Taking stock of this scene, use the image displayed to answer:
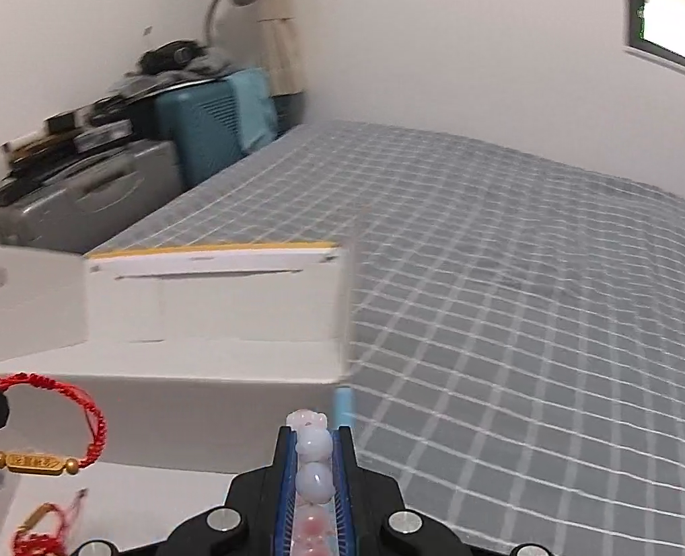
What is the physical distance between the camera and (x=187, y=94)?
3.043ft

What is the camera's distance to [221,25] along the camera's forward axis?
1184 mm

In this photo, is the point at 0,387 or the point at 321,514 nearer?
the point at 321,514

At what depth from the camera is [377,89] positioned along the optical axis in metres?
1.181

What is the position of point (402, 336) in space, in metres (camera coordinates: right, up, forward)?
(0.074, -0.071, 0.501)

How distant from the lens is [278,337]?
0.491m

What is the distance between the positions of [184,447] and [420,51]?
3.811 feet

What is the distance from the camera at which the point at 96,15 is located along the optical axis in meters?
0.821

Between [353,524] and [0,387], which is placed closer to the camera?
[353,524]

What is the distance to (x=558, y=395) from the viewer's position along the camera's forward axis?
415 millimetres

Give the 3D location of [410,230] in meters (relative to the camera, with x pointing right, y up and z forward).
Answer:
(0.127, 0.091, 0.768)

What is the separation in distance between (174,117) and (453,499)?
101.5 cm

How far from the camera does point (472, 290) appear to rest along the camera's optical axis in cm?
60.3

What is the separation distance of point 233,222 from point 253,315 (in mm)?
353

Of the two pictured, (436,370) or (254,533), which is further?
(436,370)

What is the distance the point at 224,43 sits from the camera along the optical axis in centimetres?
121.2

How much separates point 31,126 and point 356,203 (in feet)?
2.733

